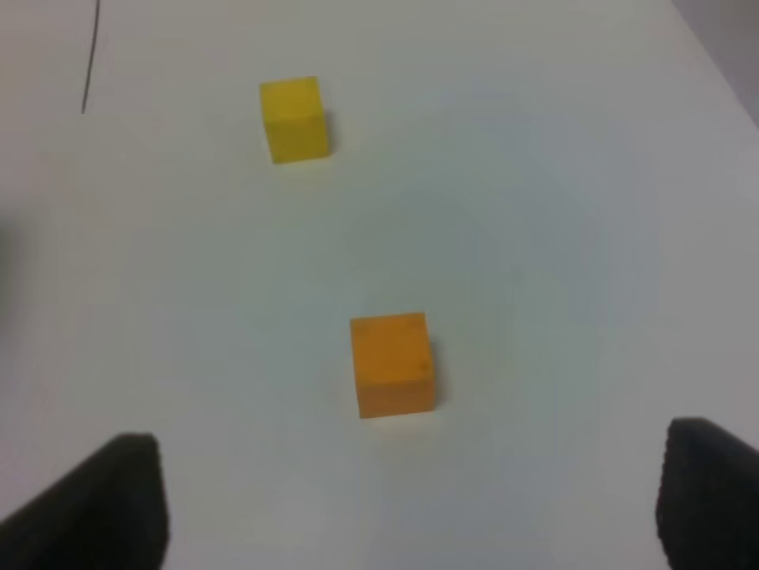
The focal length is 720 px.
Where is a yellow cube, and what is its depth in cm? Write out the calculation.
Location: (295, 118)
Edge pixels: (289, 80), (300, 160)
Size in the image = √((300 - 289)² + (160 - 80)²) = 81 px
Physical size ≈ 5.3 cm
Distance = focal length · physical size / size in the image = 720 · 5.3 / 81 = 47.1 cm
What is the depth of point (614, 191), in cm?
48.1
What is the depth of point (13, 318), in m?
0.42
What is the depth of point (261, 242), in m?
0.46
